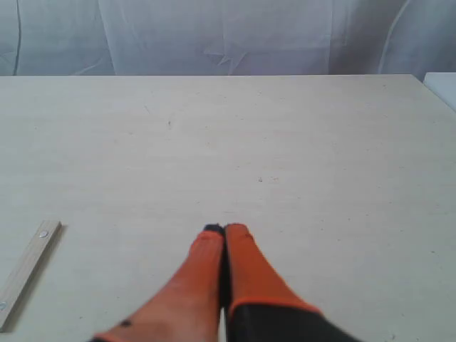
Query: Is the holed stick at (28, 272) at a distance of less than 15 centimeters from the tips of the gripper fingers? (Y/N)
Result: N
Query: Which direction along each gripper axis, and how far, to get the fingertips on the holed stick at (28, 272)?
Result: left: 17.3 centimeters, then down: 13.3 centimeters, then forward: 15.8 centimeters
